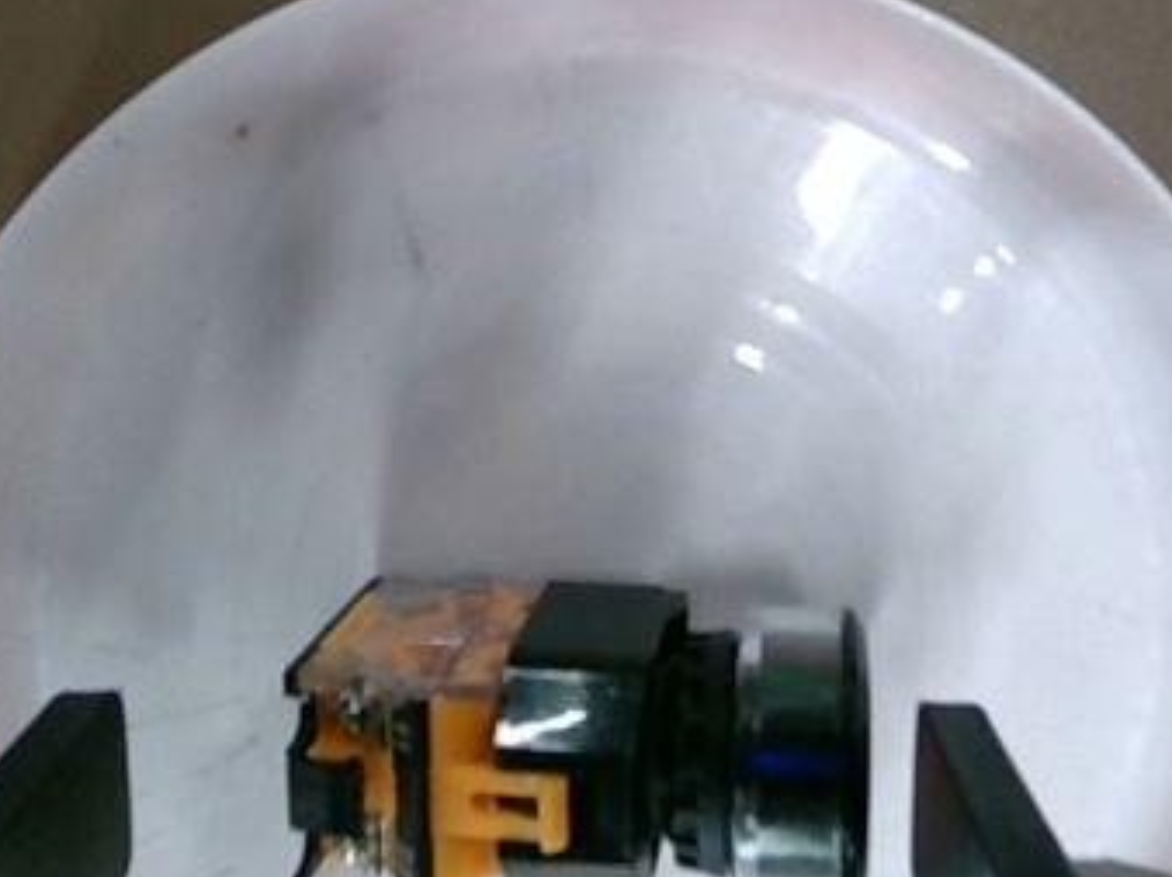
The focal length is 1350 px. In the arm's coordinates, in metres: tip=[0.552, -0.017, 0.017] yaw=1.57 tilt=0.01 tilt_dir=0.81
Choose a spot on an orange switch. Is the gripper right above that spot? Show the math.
Orange switch: pixel (549, 767)
Spot straight below the gripper: (533, 736)
Gap right in the picture ≈ 0.003 m
Gap up in the picture ≈ 0.004 m
Picture right, in the arm's axes = (cos(yaw), sin(yaw)) = (cos(1.57), sin(1.57)) = (0.001, 1.000)
Picture up, in the arm's axes = (-sin(yaw), cos(yaw)) = (-1.000, 0.001)
Move = gap right * picture right + gap up * picture up = 0.003 * (0.001, 1.000) + 0.004 * (-1.000, 0.001) = (-0.004, 0.003) m
Target = tip + move = (0.552, -0.017) + (-0.004, 0.003) = (0.548, -0.014) m
Distance to move = sqrt((-0.004)^2 + 0.003^2) = 0.005 m
Lined up (within 0.02 m)? 0.005 < 0.02, so yes
